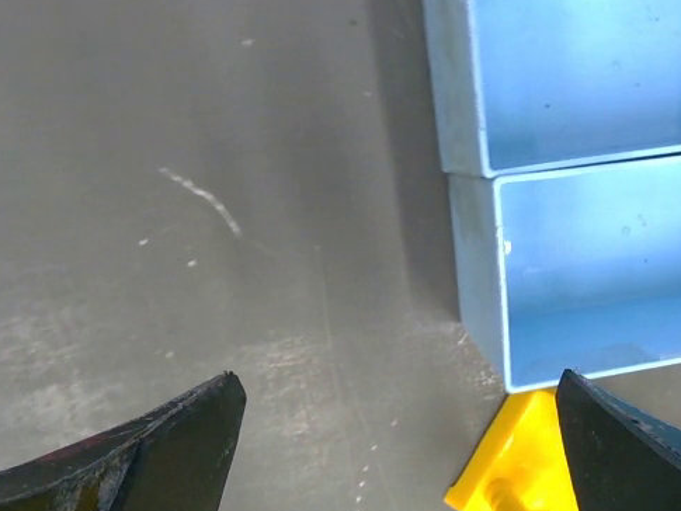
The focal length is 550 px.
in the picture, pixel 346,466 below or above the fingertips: below
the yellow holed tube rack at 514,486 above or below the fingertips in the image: below
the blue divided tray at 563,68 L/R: right
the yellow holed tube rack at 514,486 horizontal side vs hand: right
